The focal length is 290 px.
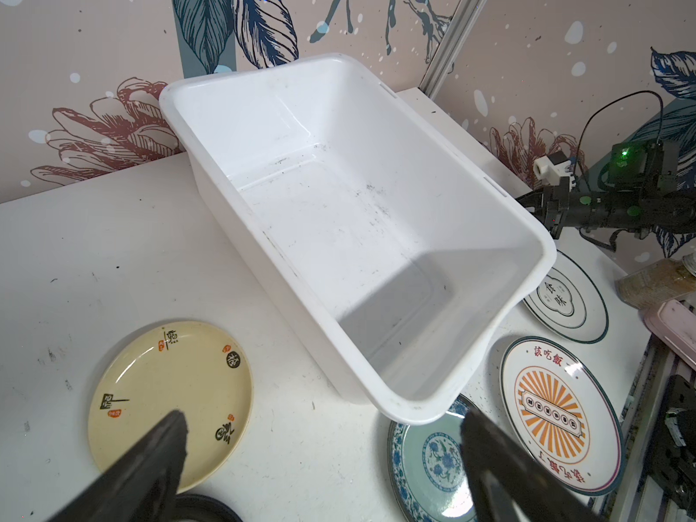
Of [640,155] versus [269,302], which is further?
[640,155]

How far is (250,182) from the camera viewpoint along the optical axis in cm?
45.9

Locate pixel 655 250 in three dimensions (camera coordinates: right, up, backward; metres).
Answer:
(0.628, 0.022, -0.662)

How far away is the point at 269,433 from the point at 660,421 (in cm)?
57.4

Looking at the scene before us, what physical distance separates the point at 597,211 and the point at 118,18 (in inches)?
28.43

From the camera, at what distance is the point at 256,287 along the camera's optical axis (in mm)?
387

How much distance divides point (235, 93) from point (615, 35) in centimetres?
67.7

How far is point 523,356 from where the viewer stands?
1.529 ft

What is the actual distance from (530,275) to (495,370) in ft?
0.552

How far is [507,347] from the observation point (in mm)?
454

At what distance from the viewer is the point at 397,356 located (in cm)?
40.3

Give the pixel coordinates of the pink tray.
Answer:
[694, 344]

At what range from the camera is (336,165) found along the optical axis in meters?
0.544

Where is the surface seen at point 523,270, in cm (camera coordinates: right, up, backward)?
(20.6, -1.0, -36.9)

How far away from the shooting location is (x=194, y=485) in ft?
0.860

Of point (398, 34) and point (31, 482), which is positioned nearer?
point (31, 482)

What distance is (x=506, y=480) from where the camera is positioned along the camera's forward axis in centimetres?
7.7
